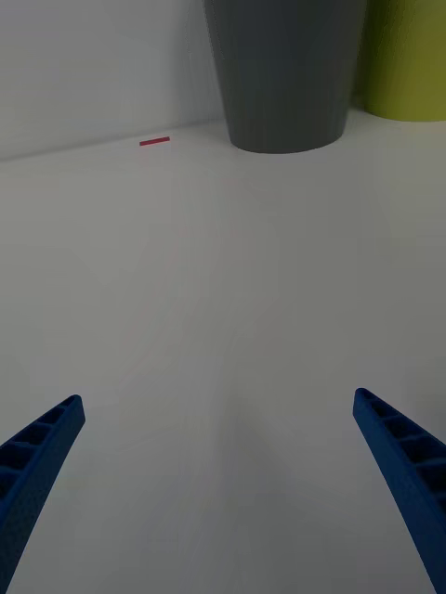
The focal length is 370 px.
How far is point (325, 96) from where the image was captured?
0.413 m

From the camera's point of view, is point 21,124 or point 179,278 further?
point 21,124

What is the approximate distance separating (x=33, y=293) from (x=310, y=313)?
0.718 feet

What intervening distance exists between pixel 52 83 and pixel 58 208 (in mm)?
232

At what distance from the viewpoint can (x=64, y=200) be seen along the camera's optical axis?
0.428 meters

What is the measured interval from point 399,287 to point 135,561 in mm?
216

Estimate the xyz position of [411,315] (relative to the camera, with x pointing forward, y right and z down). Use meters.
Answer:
(0.223, 0.116, 0.010)

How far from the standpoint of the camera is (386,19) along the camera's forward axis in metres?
0.433

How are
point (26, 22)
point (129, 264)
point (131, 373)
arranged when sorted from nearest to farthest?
point (131, 373) → point (129, 264) → point (26, 22)

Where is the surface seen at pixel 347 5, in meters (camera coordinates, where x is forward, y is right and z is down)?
(0.358, 0.125, -0.291)

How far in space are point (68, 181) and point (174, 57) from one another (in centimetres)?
23.9

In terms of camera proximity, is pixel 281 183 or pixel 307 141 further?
pixel 307 141

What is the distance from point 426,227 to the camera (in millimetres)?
295

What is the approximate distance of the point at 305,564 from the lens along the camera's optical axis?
5.13 inches

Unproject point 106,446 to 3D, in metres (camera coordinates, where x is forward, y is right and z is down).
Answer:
(0.179, -0.057, 0.073)

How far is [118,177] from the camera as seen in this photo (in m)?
0.459

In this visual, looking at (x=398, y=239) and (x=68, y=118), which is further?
(x=68, y=118)

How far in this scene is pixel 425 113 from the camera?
1.512ft

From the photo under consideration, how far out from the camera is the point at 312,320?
0.231 meters

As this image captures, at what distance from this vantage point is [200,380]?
0.204 meters

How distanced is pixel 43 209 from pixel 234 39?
0.922 ft

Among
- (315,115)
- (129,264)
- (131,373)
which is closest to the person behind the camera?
(131,373)

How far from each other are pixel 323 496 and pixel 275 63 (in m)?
0.408
